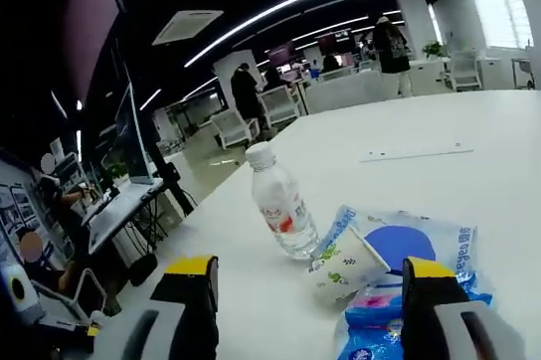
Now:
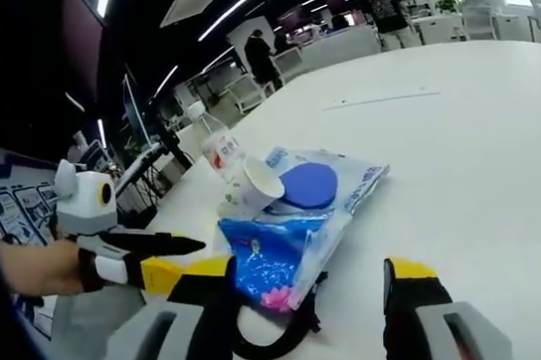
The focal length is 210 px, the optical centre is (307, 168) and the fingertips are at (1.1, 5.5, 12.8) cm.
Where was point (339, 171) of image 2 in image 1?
[430, 234]
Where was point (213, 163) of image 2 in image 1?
[278, 225]
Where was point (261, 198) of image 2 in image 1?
[379, 273]
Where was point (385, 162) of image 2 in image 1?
[472, 223]
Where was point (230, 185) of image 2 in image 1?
[334, 261]
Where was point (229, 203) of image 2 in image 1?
[335, 283]
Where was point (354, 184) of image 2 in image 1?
[452, 246]
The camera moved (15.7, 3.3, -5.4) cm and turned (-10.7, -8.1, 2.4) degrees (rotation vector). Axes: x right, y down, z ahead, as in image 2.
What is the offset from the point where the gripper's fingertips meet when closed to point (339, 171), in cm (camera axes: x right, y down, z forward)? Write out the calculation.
In image 1: (430, 234)
Lens distortion: too large to triangulate
Estimated depth ≈ 27.7 cm
Right of the camera = (x - centre x) * depth / focal length = (339 - 307) * 27.7 / 210 = 4.2 cm
Down from the camera = (y - centre y) * depth / focal length = (171 - 168) * 27.7 / 210 = 0.4 cm
Offset = (right, down, depth) - fingertips = (4.2, 0.4, 27.7) - (1.1, 5.5, 12.8) = (3.1, -5.1, 14.9) cm
Between the fingers? no
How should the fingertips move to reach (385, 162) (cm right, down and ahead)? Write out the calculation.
In image 1: (472, 223)
Lens distortion: too large to triangulate
Estimated depth ≈ 26.9 cm
Right of the camera ≈ 10.4 cm
Down from the camera ≈ -0.8 cm
Offset = (right, down, depth) - fingertips = (10.4, -0.8, 26.9) - (1.1, 5.5, 12.8) = (9.3, -6.3, 14.1) cm
Between the fingers? no
